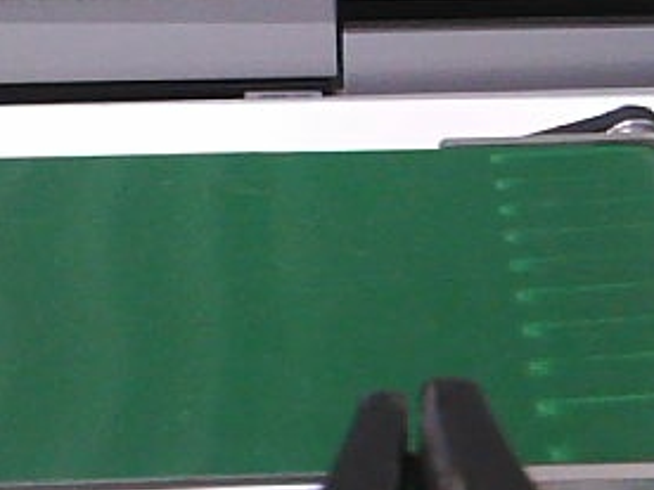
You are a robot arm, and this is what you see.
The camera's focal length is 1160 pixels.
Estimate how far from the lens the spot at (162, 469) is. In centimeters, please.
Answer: 26.9 cm.
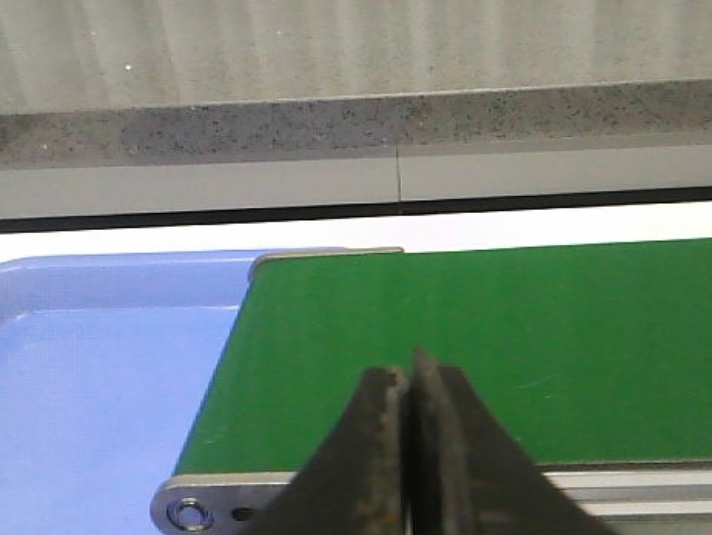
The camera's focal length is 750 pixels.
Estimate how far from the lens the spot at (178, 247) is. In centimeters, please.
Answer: 56.5 cm.
